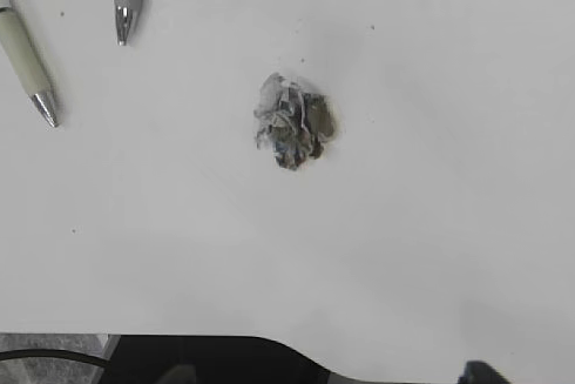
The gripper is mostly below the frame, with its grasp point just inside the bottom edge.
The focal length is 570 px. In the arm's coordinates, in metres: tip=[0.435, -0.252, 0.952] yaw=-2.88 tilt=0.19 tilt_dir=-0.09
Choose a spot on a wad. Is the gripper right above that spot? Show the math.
Wad: at (293, 121)
Where the gripper would land: (379, 193)
Error right in the picture ~ -0.036 m
Error up in the picture ~ 0.035 m
Picture right, in the arm's axes = (cos(yaw), sin(yaw)) = (cos(-2.88), sin(-2.88)) = (-0.966, -0.259)
Picture up, in the arm's axes = (-sin(yaw), cos(yaw)) = (0.259, -0.966)
Move = error right * picture right + error up * picture up = -0.036 * (-0.966, -0.259) + 0.035 * (0.259, -0.966) = (0.044, -0.024) m
New position = tip + move = (0.435, -0.252) + (0.044, -0.024) = (0.479, -0.276) m
Distance to move = sqrt(0.044**2 + (-0.024)**2) = 0.050 m
Lined up (within 0.02 m)? 0.050 >= 0.02, so no
